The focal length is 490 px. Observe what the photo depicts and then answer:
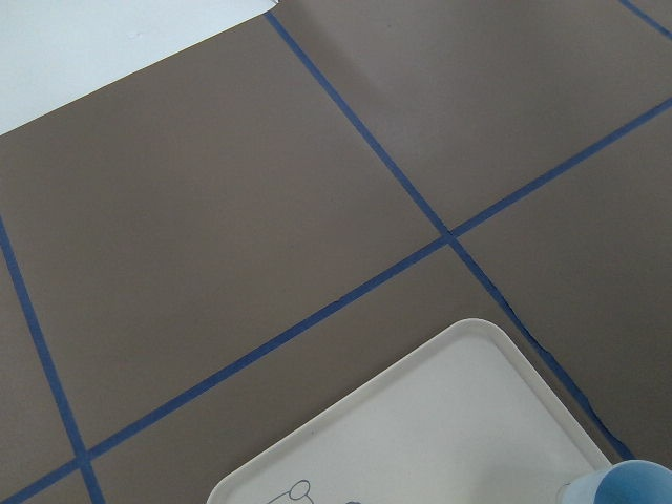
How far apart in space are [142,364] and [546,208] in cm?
43.3

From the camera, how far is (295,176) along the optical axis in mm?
540

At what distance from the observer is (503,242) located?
496 mm

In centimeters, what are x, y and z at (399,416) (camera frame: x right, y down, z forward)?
(5.5, 14.2, 43.0)

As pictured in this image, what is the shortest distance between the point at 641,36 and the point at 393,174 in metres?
0.372

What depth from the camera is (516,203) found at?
1.687ft

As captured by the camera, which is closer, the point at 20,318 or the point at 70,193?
the point at 20,318

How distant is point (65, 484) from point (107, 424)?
57 millimetres

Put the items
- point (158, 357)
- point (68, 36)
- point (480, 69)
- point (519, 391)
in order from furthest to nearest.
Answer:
1. point (68, 36)
2. point (480, 69)
3. point (158, 357)
4. point (519, 391)

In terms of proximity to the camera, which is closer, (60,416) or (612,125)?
(60,416)

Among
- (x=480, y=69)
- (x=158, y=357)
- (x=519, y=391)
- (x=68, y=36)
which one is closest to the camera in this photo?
(x=519, y=391)

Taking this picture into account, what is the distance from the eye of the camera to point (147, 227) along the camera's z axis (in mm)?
521

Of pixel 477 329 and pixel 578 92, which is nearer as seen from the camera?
pixel 477 329

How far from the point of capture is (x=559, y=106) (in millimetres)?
564

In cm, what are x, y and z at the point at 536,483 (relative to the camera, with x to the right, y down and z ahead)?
(16.5, 19.0, 40.4)

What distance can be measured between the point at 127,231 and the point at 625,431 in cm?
51.3

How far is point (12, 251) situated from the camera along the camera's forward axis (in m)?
0.517

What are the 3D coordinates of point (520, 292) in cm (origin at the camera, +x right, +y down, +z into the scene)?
(17.8, 3.6, 47.4)

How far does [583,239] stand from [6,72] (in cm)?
85.8

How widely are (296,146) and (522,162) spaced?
0.251 m

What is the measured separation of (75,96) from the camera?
735mm

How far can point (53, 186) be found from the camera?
21.59 inches

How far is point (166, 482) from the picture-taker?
1.371ft
